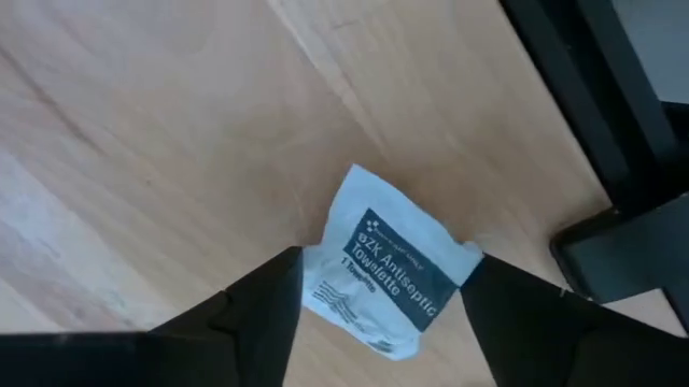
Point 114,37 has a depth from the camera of 8.6 centimetres.
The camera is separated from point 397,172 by 9.4 centimetres.
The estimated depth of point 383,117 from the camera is 8.9 centimetres.
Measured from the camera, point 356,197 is 9.4 centimetres away.
